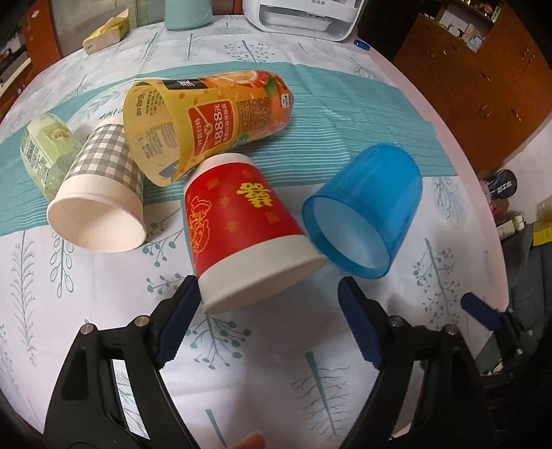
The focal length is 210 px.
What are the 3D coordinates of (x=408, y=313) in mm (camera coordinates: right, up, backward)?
(143, -100, -171)

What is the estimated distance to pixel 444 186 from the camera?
262 millimetres

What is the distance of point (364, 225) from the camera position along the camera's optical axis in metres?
0.151

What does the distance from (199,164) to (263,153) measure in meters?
0.095

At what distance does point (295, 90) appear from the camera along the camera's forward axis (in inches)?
10.69

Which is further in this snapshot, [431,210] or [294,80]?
[294,80]

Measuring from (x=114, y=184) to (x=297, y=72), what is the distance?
1.088ft

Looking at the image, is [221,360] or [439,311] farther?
[439,311]

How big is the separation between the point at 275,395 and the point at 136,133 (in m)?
0.232

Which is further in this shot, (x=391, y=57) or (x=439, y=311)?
(x=391, y=57)

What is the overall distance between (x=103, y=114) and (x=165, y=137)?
0.607 ft

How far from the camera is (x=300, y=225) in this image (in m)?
0.189

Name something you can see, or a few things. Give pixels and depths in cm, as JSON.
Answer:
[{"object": "toppled red cup", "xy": [241, 225], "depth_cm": 10.4}]

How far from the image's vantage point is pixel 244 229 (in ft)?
0.338

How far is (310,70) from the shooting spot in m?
0.311

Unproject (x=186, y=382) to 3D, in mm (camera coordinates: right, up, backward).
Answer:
(-66, -128, -119)

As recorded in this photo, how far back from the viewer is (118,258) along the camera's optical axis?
0.146 m

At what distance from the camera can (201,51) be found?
0.294 metres
